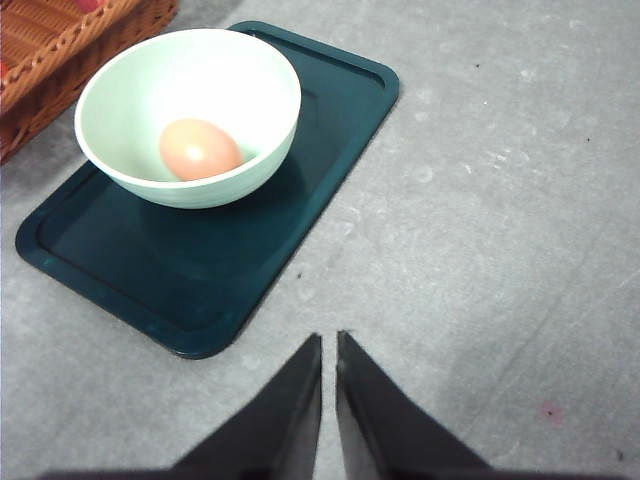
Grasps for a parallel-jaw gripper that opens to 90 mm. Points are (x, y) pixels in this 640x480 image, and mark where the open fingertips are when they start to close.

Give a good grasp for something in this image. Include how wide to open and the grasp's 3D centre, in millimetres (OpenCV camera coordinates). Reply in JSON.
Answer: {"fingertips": [[215, 130], [313, 103]], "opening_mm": 68, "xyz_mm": [-42, -81, 300]}

